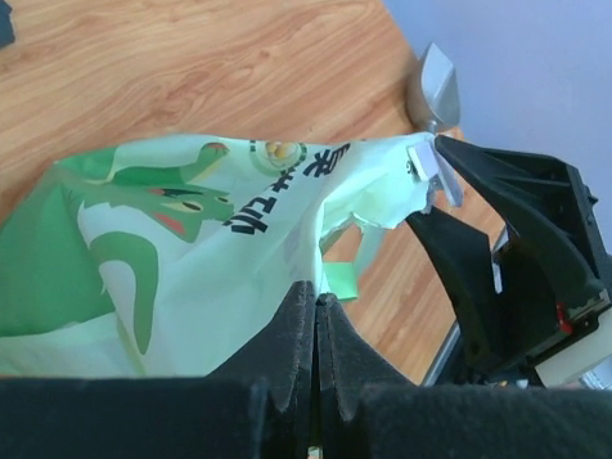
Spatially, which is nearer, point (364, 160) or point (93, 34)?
point (364, 160)

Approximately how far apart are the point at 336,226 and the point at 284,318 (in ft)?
0.26

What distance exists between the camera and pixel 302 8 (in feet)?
1.88

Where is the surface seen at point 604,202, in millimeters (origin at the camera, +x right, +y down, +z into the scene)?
(435, -39, 716)

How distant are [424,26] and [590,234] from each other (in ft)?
1.77

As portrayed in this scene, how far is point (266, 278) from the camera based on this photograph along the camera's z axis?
0.605 feet

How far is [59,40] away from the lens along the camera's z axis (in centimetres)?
37.7

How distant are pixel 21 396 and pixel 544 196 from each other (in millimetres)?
297

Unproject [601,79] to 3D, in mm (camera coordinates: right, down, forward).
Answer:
(380, -194, 632)

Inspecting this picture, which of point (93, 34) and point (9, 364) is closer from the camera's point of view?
point (9, 364)

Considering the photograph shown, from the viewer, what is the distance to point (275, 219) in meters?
0.20

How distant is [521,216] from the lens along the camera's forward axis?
266mm

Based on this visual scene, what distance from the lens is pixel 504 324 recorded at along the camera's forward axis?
11.32 inches

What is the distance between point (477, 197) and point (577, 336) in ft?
1.56

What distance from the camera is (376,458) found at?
0.104 feet

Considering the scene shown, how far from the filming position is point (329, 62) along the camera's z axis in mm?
574

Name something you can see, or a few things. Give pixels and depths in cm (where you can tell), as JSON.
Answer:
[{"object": "green-and-white bag", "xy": [131, 255]}, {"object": "grey metal scoop", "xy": [435, 89], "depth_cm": 66.8}, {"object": "white clip", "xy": [431, 166], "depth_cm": 21.2}]

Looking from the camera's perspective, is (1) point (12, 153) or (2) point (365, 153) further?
(1) point (12, 153)
